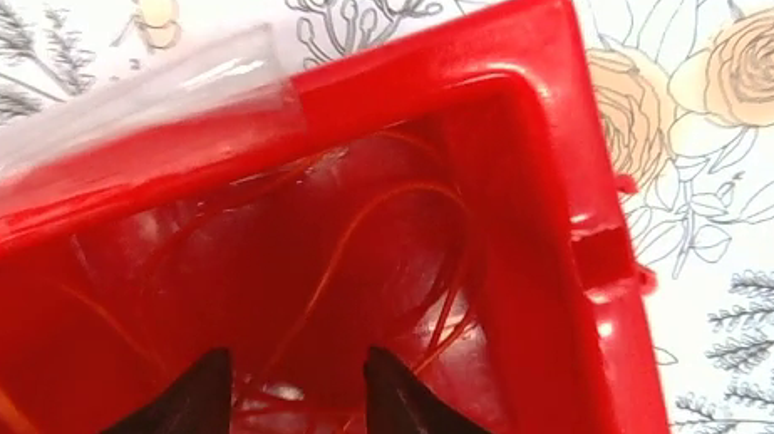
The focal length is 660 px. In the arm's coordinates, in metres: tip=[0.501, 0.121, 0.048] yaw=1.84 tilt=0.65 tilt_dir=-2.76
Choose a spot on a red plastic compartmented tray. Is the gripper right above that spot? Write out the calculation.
Red plastic compartmented tray: pixel (439, 223)
Where the gripper would land: (306, 334)
Error right in the picture ≈ 0.033 m
Error up in the picture ≈ 0.029 m
Picture right, in the arm's axes = (cos(yaw), sin(yaw)) = (cos(1.84), sin(1.84)) = (-0.266, 0.964)
Picture up, in the arm's axes = (-sin(yaw), cos(yaw)) = (-0.964, -0.266)
Move = error right · picture right + error up · picture up = 0.033 · (-0.266, 0.964) + 0.029 · (-0.964, -0.266) = (-0.037, 0.024) m
New position = tip + move = (0.501, 0.121) + (-0.037, 0.024) = (0.464, 0.145) m
Length of the move = √((-0.037)² + 0.024²) = 0.044 m
Lined up (within 0.02 m)? 0.044 ≥ 0.02, so no
